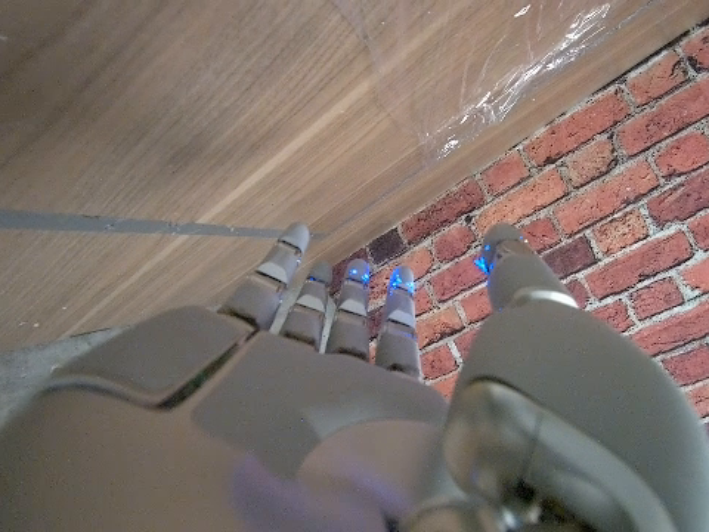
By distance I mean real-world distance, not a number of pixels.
the spot at pixel (296, 104) / the spot at pixel (176, 349) distance: 20 centimetres
the spot at pixel (241, 238) / the spot at pixel (672, 58) distance: 80 centimetres
the spot at pixel (222, 108) / the spot at pixel (526, 52) distance: 30 centimetres
farther item, the spot at pixel (672, 58) vs the spot at pixel (222, 108): The spot at pixel (672, 58)
